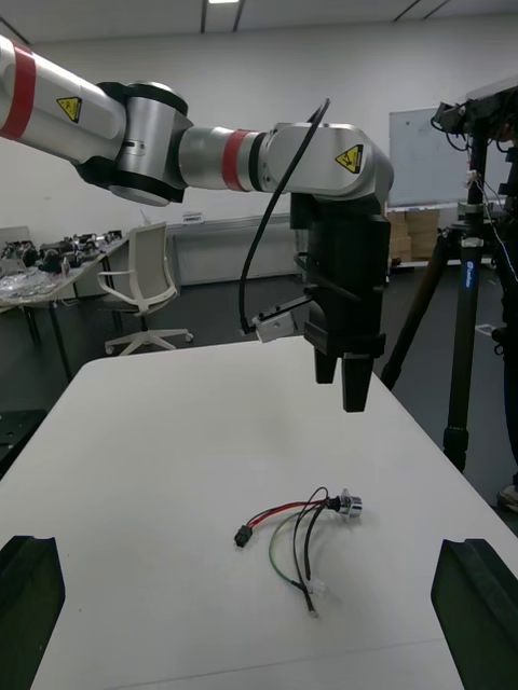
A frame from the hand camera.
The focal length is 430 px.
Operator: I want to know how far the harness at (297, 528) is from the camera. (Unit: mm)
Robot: 544mm
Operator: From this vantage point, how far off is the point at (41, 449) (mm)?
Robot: 789mm
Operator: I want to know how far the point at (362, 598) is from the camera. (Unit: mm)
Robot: 442mm
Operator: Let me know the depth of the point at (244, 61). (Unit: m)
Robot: 4.572m
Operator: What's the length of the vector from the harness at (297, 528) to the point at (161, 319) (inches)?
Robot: 149.8in
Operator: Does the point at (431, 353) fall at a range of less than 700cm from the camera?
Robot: yes
